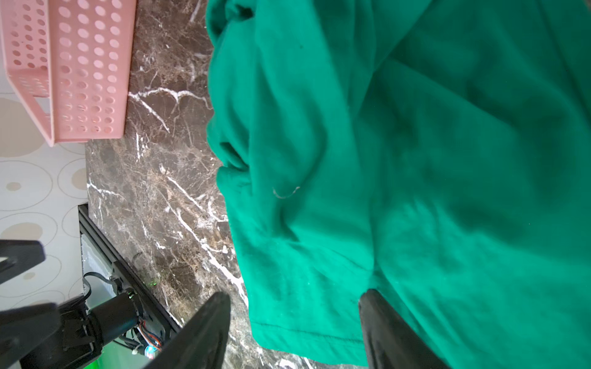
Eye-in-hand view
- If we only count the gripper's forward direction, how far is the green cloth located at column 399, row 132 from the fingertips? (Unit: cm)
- 7.0 centimeters
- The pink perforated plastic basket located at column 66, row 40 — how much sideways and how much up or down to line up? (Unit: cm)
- left: 26.9 centimeters / up: 12.0 centimeters
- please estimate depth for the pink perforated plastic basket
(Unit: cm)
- 24.1 centimeters
